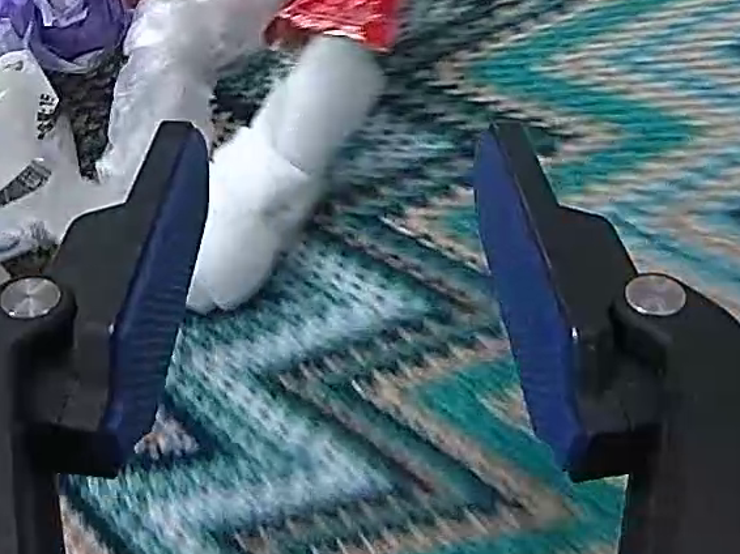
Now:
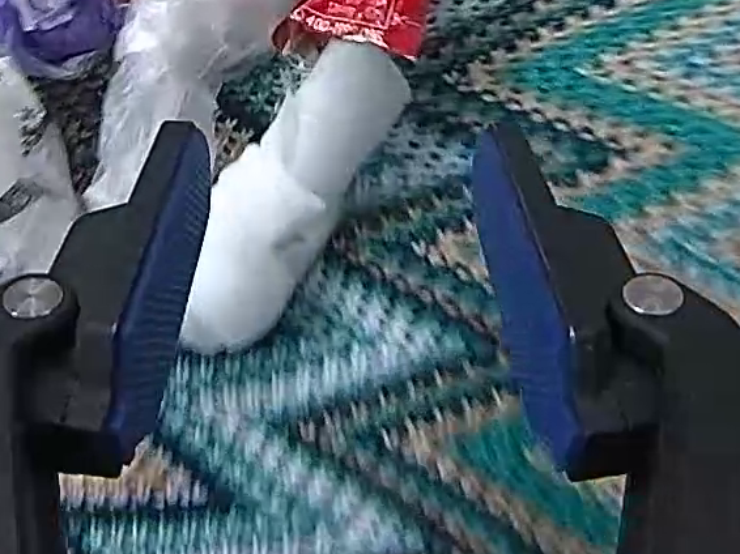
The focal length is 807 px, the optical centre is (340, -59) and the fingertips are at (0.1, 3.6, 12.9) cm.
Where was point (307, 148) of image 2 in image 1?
[292, 130]
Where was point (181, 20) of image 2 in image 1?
[183, 20]
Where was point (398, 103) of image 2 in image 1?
[374, 95]
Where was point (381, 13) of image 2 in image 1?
[359, 12]
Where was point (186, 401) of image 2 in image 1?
[179, 360]
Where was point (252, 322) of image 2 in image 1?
[241, 285]
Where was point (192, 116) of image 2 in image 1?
[190, 113]
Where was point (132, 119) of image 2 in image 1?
[139, 105]
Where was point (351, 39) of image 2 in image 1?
[332, 34]
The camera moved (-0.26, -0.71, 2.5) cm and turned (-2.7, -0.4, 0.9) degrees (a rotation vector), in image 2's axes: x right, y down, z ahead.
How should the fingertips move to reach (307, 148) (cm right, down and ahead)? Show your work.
Match in image 1: (292, 130)
Lens distortion: small
With the camera's turn undone = (292, 130) rotated by (2.7, 0.4, -0.9) degrees = (301, 91)
Shift in y = 91 - 148 = -57 px
Pixels from centre = 91 - (-59) = 150 px
Depth = (focal length * move down - pixels from centre * move ahead) / shift = (807 * (-0.71) - 150 * 2.5) / (-57) = (-572.97 - 375) / (-57) = -947.97 / (-57) = 16.6 cm
Right of the camera = (x - centre x) * depth / focal length = (307 - 340) * 16.6 / 807 = -0.7 cm
Down from the camera = (y - centre y) * depth / focal length = (148 - (-59)) * 16.6 / 807 = 4.3 cm
Offset = (right, down, depth) - fingertips = (-0.7, 4.3, 16.6) - (0.1, 3.6, 12.9) = (-0.8, 0.7, 3.7) cm
Is that point where the fingertips would close? no
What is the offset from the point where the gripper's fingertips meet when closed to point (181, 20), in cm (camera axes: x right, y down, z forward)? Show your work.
Match in image 1: (183, 20)
Lens distortion: small
With the camera's turn undone = (183, 20) rotated by (2.7, 0.4, -0.9) degrees = (190, -16)
Shift in y = -16 - 20 = -36 px
Pixels from centre = -16 - (-59) = 43 px
Depth = (focal length * move down - pixels from centre * move ahead) / shift = (807 * (-0.71) - 43 * 2.5) / (-36) = (-572.97 - 107.5) / (-36) = -680.47 / (-36) = 18.9 cm
Right of the camera = (x - centre x) * depth / focal length = (181 - 340) * 18.9 / 807 = -3.7 cm
Down from the camera = (y - centre y) * depth / focal length = (20 - (-59)) * 18.9 / 807 = 1.9 cm
Offset = (right, down, depth) - fingertips = (-3.7, 1.9, 18.9) - (0.1, 3.6, 12.9) = (-3.8, -1.7, 6.0) cm
Is that point where the fingertips would close? no
